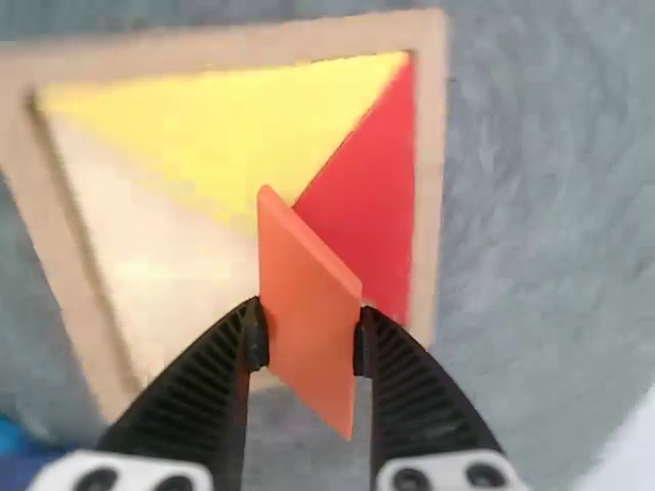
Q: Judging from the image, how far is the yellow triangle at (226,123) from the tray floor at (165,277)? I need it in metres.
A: 0.055 m
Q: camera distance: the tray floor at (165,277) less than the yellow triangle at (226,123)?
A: no
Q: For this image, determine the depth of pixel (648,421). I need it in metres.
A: 0.302 m
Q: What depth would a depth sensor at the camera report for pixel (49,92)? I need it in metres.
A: 0.116 m
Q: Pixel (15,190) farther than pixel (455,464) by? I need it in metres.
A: 0.051 m
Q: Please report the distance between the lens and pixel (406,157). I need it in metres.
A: 0.156 m
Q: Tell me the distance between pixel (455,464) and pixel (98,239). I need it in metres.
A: 0.116 m
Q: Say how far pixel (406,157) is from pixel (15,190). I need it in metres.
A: 0.116 m
